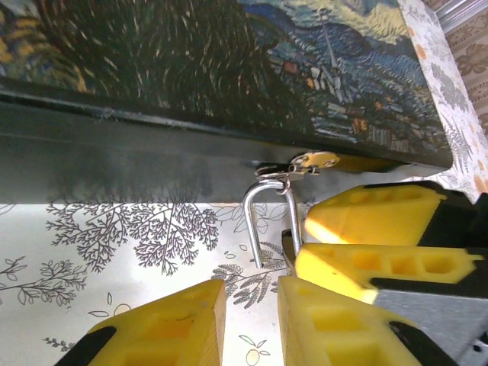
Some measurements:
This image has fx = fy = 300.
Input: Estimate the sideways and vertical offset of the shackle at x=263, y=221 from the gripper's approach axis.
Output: right 0.009 metres and down 0.033 metres
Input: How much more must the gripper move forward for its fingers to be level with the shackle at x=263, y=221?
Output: 0.091 metres
